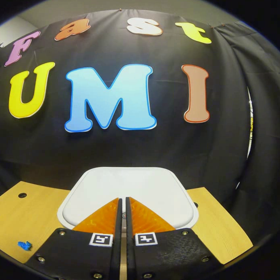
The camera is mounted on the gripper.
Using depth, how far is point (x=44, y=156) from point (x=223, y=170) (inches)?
Around 36.5 inches, point to point.
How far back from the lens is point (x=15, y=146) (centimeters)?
Around 40.6 centimeters.
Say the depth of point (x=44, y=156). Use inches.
Around 18.6 inches.
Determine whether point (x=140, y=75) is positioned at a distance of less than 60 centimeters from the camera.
Yes
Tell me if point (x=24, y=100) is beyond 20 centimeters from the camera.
Yes
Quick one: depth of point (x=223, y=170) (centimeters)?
Approximately 58.8 centimeters.
